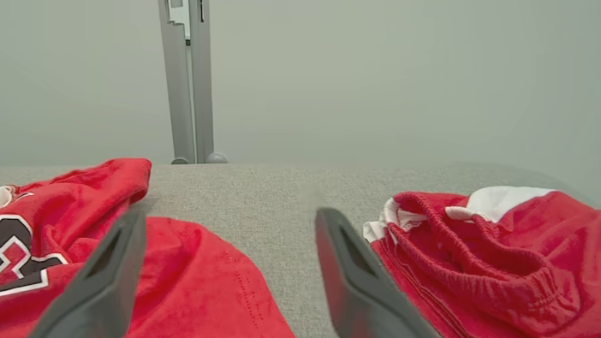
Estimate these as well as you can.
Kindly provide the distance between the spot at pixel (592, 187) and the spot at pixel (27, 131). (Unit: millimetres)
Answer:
approx. 1016 mm
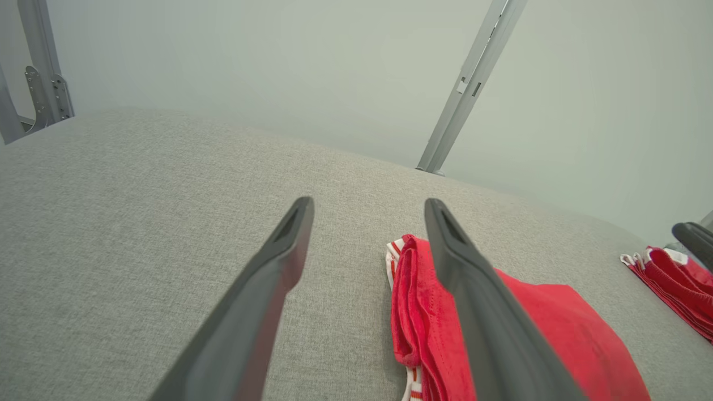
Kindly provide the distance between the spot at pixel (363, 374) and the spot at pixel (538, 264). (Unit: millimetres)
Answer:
approx. 268 mm
